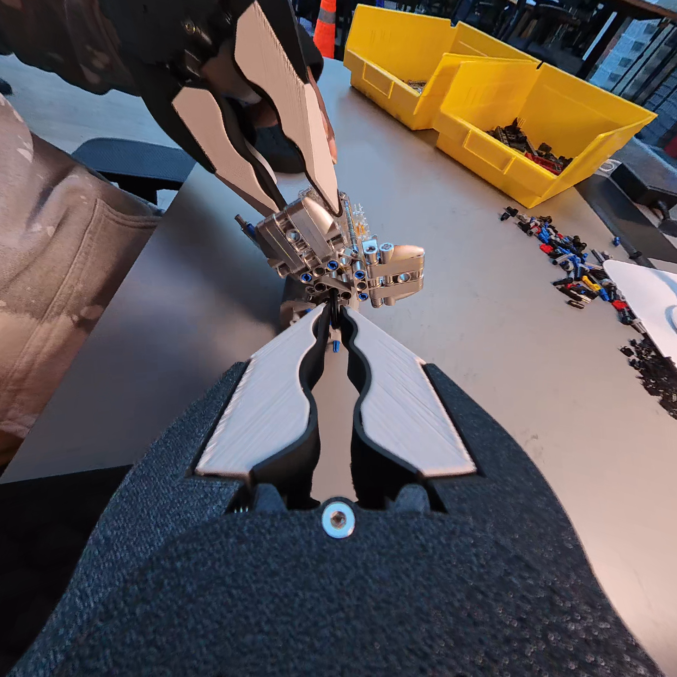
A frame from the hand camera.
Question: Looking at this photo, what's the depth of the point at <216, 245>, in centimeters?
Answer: 25.4 centimeters from the camera.

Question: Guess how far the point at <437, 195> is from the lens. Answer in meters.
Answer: 0.385 meters.

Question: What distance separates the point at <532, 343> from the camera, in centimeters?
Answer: I'd say 26.5 centimeters.

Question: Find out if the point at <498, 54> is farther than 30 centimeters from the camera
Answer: Yes

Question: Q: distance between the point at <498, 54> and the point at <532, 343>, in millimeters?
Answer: Around 653 millimeters, point to point.

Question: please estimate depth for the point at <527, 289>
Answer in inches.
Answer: About 12.2 inches.

